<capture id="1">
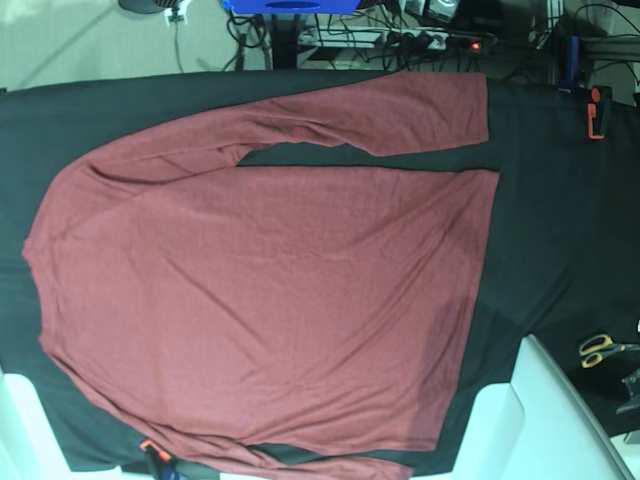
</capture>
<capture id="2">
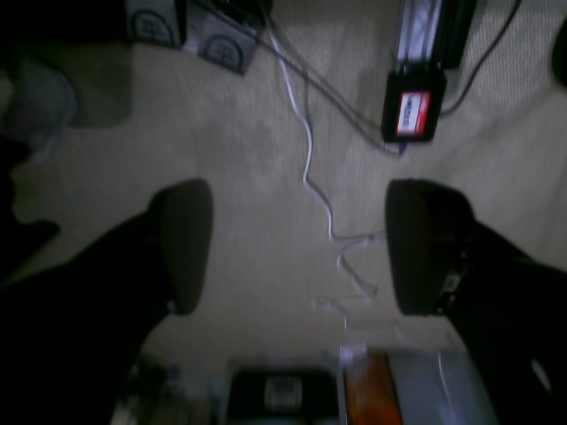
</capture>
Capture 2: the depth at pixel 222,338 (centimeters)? 129.5
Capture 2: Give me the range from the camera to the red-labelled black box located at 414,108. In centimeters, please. 58.5
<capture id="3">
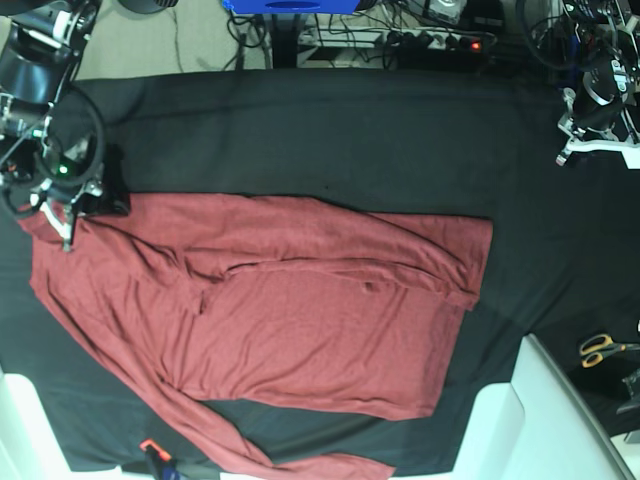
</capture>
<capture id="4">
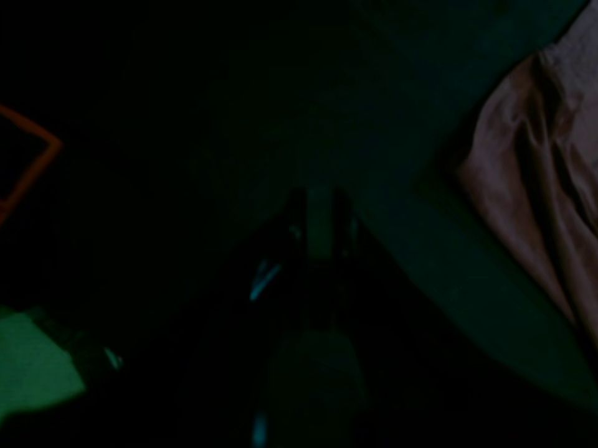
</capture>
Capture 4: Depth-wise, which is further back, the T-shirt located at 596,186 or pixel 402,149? T-shirt located at 596,186
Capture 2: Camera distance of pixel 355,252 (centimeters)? 92.9
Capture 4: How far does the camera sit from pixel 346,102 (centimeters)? 21.3
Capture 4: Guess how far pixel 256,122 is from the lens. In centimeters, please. 19.5
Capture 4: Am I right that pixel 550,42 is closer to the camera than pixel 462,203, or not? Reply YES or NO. NO
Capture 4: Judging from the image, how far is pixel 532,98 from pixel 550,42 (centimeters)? 6.3
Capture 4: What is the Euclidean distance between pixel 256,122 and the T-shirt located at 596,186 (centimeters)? 28.7
